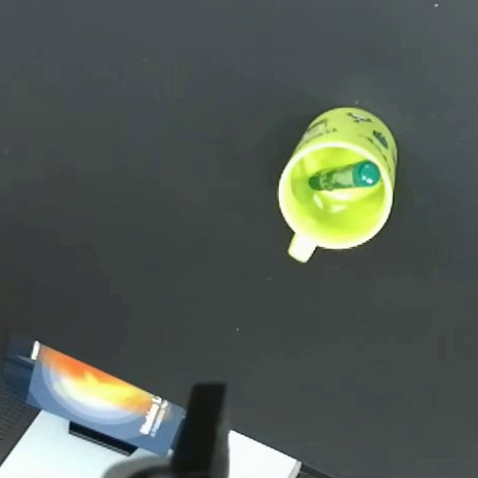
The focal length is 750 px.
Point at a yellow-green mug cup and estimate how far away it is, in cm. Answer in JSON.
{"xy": [347, 137], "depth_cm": 55.6}
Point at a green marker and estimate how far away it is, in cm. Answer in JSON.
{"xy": [356, 176], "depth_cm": 54.7}
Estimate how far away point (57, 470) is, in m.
1.226
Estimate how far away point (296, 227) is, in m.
0.586
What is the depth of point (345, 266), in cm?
70.7
